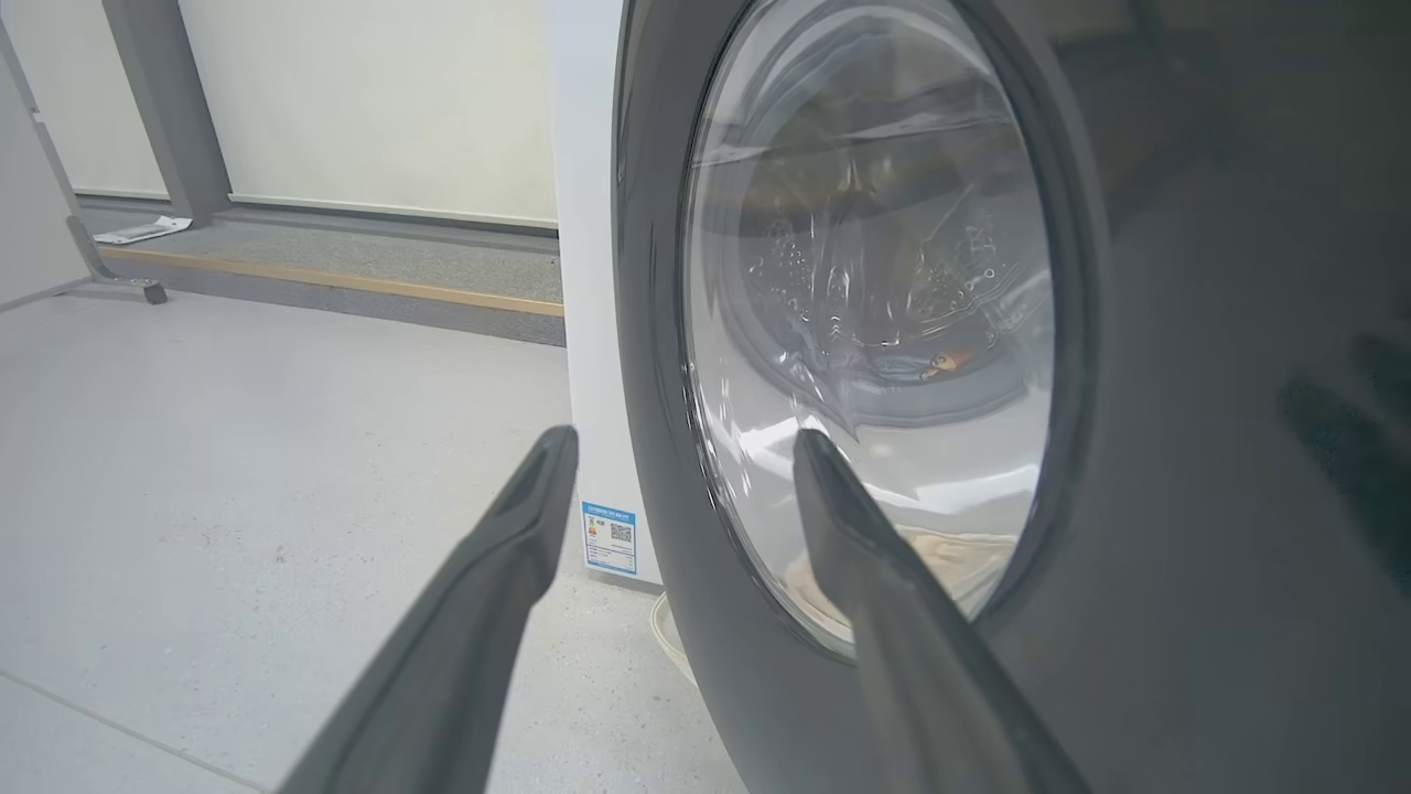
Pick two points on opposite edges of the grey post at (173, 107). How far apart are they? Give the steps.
Physical span ≈ 16.3 cm
Endpoints: (140, 117), (204, 98)
Apparent span = √((204 − 140)² + (117 − 98)²) = 67 px
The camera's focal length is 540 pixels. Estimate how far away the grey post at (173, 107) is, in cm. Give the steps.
Depth = focal length × physical span ÷ apparent span = 540 × 16.3 ÷ 67 = 131.4 cm
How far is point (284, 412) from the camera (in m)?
1.055
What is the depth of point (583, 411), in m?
0.592
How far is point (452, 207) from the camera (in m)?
1.506
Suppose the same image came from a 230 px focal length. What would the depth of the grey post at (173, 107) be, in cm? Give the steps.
Depth = focal length × physical span ÷ apparent span = 230 × 16.3 ÷ 67 = 56.0 cm
